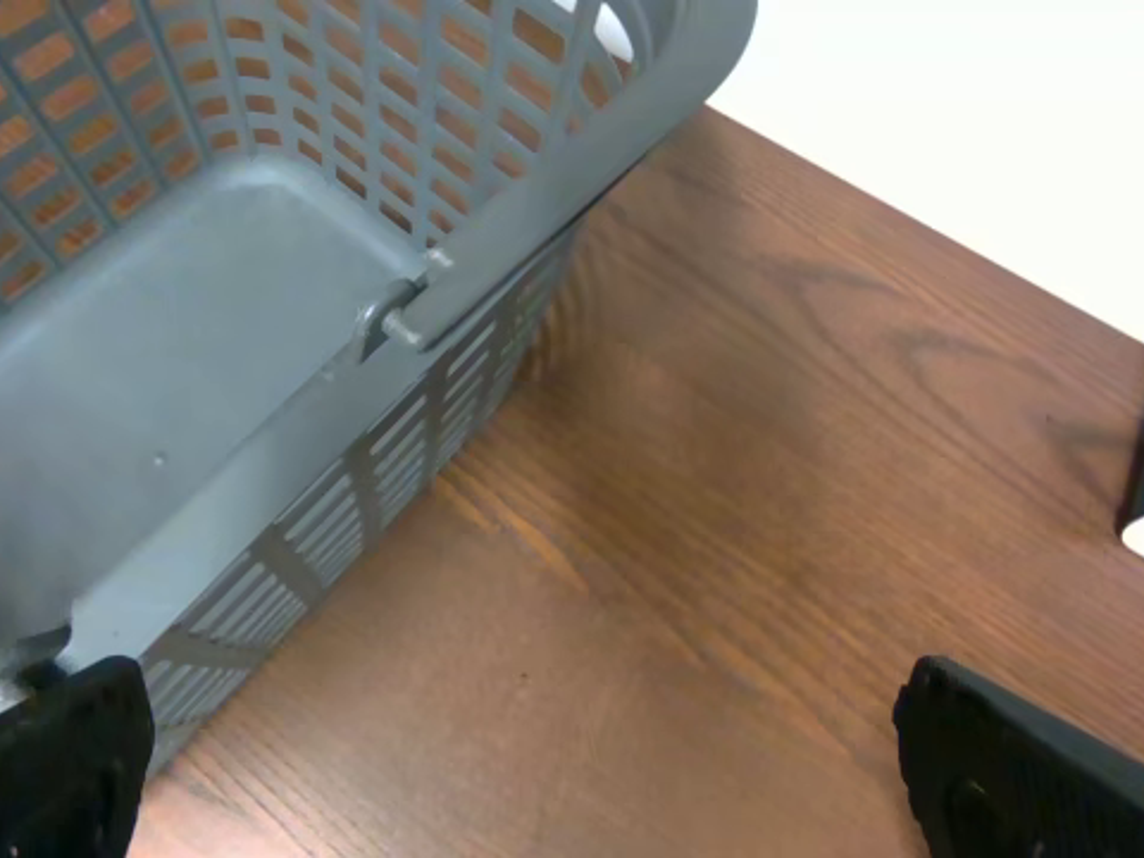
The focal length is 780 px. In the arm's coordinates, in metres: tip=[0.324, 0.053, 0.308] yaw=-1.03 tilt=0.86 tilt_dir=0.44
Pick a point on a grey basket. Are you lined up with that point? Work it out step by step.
Grey basket: pixel (227, 311)
Going straight down, the gripper lands at: (443, 745)
Error right in the image ≈ -0.137 m
Error up in the image ≈ 0.236 m
Image right, in the arm's axes = (cos(yaw), sin(yaw)) = (cos(-1.03), sin(-1.03)) = (0.515, -0.857)
Image up, in the arm's axes = (-sin(yaw), cos(yaw)) = (0.857, 0.515)
Move = error right × image right + error up × image up = -0.137 × (0.515, -0.857) + 0.236 × (0.857, 0.515) = (0.132, 0.239) m
Goal = tip + move = (0.324, 0.053) + (0.132, 0.239) = (0.456, 0.292) m
Distance to move = √(0.132² + 0.239²) = 0.273 m
Lined up (within 0.02 m)? 0.273 ≥ 0.02, so no
